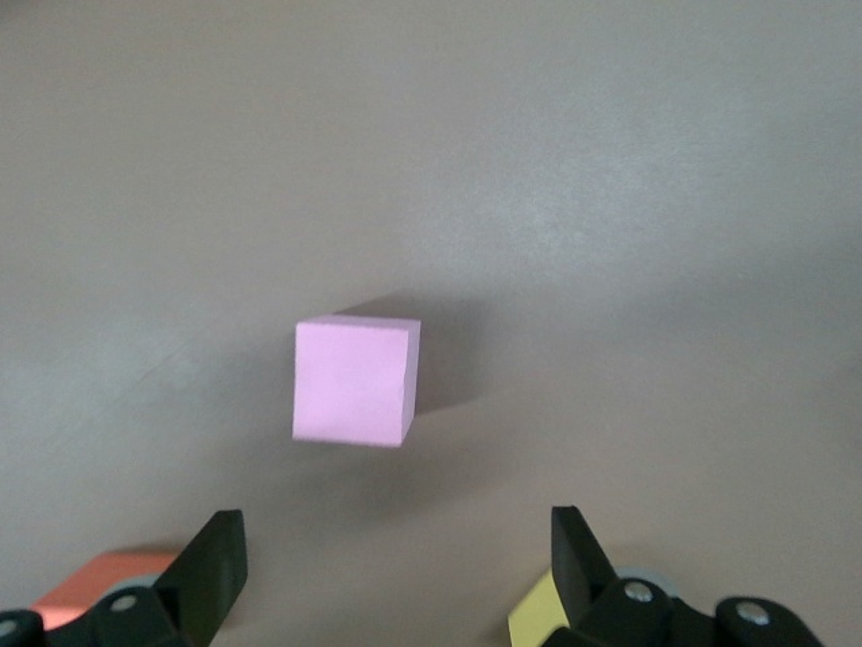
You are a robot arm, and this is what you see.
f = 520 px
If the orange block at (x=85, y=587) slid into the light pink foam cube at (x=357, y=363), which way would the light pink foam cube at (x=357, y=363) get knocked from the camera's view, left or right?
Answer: right
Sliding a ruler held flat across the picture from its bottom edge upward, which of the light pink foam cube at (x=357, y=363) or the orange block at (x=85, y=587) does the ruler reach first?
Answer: the orange block
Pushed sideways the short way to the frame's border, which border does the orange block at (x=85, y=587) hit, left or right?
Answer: left
